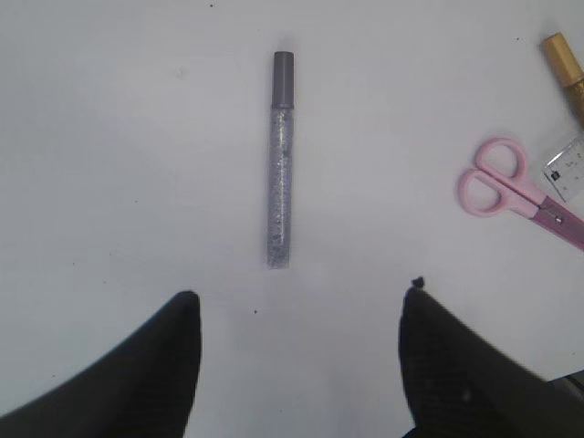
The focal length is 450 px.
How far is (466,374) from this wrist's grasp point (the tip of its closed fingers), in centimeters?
4.9

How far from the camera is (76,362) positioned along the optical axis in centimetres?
27.5

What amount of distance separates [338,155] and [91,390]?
22.2cm

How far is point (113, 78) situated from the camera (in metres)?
0.260

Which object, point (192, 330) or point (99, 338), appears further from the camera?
point (99, 338)

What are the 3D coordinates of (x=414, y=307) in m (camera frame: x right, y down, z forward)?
(0.029, 0.024, 0.106)

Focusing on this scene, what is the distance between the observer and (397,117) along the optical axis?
0.919 ft

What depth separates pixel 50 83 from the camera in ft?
0.842

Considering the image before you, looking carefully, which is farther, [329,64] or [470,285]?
[470,285]

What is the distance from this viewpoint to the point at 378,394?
0.979ft

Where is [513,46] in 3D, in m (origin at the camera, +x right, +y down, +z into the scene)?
(0.138, -0.098, 0.283)

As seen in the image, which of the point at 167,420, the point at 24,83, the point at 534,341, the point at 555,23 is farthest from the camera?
the point at 534,341

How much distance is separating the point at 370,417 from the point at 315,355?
0.190ft

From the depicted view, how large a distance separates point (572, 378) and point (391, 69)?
0.246 m

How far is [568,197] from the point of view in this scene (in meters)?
0.285

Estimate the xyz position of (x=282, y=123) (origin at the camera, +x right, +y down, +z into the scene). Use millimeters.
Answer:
(-6, -47, 262)

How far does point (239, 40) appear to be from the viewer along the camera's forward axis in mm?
265

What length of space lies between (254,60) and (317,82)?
40 mm

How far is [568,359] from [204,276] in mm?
255

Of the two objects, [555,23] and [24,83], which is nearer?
[24,83]

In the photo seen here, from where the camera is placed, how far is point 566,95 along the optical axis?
290mm

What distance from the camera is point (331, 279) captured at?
0.287 m

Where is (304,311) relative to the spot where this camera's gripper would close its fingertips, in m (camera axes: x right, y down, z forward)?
(0.005, 0.033, 0.167)

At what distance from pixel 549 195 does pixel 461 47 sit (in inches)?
4.37

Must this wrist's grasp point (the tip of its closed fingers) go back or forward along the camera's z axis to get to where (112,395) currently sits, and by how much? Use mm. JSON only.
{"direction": "back", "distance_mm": 47}

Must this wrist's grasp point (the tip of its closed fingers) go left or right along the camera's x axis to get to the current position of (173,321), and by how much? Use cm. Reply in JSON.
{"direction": "left", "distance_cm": 2.9}

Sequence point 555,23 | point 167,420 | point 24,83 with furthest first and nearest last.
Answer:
point 555,23
point 24,83
point 167,420
